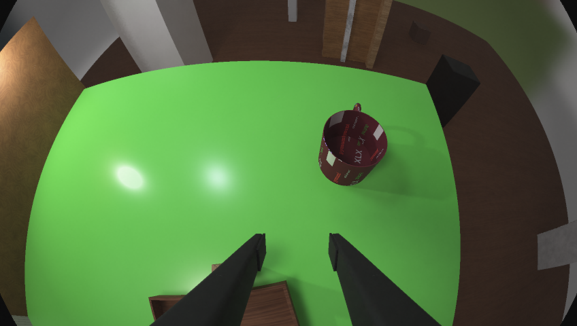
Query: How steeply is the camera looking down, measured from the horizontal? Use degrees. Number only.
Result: 65
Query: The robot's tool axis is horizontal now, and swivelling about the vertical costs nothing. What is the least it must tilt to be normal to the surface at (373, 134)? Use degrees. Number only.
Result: 1
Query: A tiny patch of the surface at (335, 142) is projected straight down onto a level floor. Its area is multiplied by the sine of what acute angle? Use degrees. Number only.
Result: 90
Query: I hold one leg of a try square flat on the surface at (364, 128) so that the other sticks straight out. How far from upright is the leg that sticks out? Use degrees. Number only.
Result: 89
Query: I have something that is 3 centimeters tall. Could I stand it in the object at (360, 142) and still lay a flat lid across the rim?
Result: yes
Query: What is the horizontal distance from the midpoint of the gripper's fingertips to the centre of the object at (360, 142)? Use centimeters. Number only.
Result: 16
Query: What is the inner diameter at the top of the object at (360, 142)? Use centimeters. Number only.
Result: 9
